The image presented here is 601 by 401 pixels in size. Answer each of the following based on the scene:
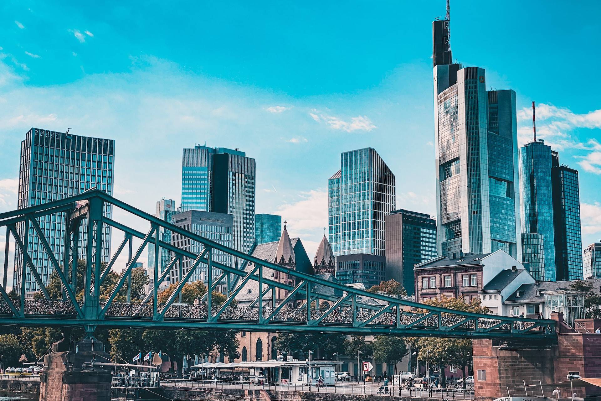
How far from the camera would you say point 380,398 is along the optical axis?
7019 centimetres

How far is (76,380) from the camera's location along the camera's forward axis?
48469mm

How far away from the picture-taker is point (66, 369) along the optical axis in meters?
48.6

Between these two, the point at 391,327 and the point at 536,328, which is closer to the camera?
the point at 391,327

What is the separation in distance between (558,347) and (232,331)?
29310 millimetres

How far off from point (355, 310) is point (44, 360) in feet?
78.5

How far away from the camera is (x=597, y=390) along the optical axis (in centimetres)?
6359

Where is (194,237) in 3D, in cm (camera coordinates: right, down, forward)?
(-803, 281, 5809)

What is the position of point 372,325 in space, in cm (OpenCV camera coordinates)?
(587, 1012, 6228)

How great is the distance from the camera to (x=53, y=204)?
173ft

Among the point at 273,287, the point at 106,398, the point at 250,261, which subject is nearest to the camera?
the point at 106,398

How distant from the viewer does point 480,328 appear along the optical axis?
6794 cm

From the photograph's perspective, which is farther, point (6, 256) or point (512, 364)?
point (512, 364)

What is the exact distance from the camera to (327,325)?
200 feet

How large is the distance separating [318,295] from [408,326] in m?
8.09

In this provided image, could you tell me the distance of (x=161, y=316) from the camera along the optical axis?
5331 cm

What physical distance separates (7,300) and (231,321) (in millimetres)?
15720

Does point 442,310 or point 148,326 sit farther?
point 442,310

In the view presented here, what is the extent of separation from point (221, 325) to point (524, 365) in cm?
3138

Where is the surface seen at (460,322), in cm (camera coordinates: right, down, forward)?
(1379, 1055, 6612)

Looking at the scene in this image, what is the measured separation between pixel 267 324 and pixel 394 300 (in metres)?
11.2

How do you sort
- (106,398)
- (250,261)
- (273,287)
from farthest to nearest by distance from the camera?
(273,287) > (250,261) > (106,398)

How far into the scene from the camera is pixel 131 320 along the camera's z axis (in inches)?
2079
